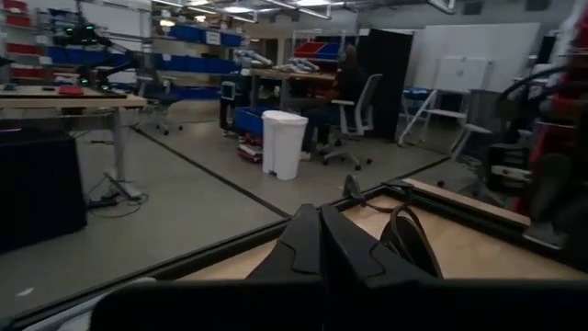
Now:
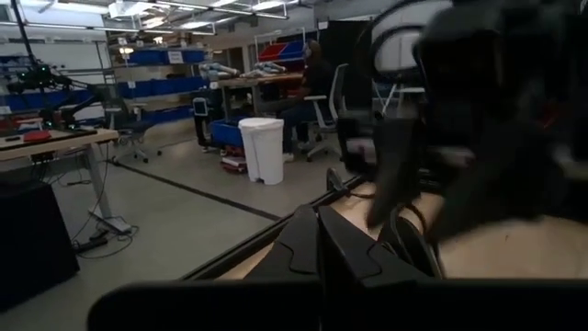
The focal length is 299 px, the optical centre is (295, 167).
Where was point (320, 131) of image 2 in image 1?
[340, 137]
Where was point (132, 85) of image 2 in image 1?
[167, 58]
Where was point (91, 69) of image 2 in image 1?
[131, 35]
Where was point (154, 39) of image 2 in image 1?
[196, 17]
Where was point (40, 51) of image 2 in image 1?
[88, 10]
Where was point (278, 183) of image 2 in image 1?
[290, 179]
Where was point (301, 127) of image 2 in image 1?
[323, 129]
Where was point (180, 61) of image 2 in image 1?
[217, 42]
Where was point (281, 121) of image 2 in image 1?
[305, 120]
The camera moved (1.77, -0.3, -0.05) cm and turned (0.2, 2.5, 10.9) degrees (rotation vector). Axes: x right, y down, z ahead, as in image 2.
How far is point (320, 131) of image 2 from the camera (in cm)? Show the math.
Same point in image 1: (340, 137)
Lens distortion: small
Without the rotation = (340, 137) rotated by (-0.2, -2.5, -10.9) degrees = (320, 132)
Disparity in y = 132 - 131 = 1 px, too small to triangulate
Estimated depth ≈ 390.1 cm
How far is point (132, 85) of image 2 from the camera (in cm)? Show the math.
Same point in image 1: (167, 58)
Lens distortion: small
Without the rotation = (167, 58) rotated by (-0.2, -2.5, -10.9) degrees = (133, 85)
Disparity in x = 133 - 132 = 1 px, too small to triangulate
Estimated depth ≈ 464.9 cm
